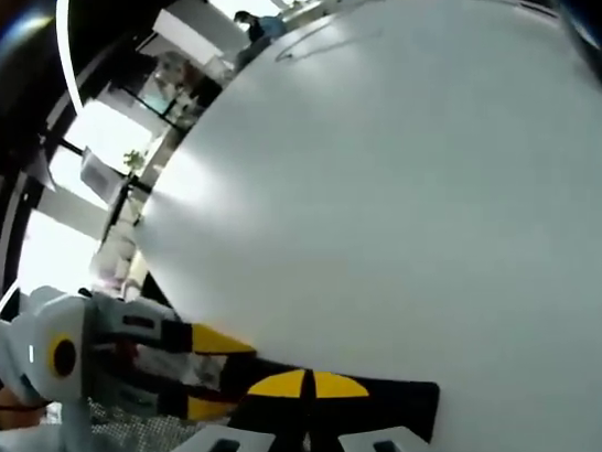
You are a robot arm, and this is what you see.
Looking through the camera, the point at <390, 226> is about 14.9 cm away.
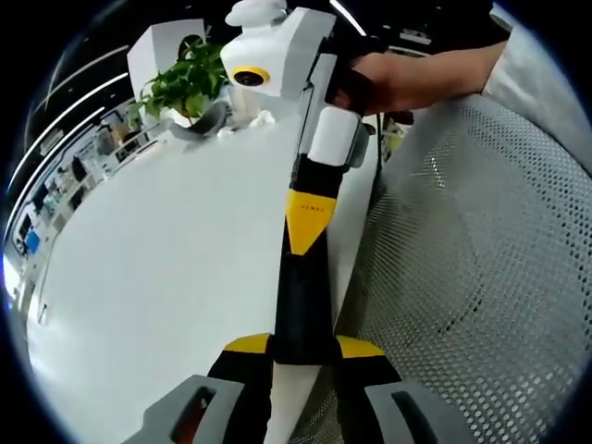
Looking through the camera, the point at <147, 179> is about 33.7 cm away.
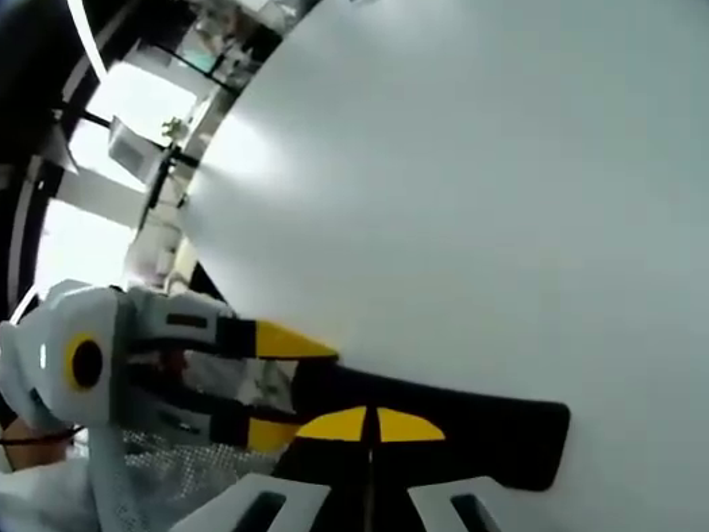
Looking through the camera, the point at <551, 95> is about 12.3 cm away.
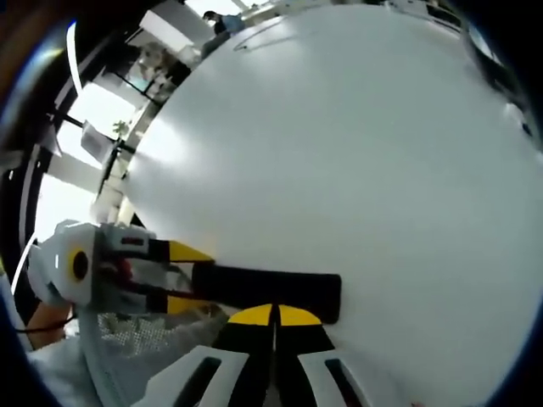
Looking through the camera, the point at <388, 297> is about 10.4 cm away.
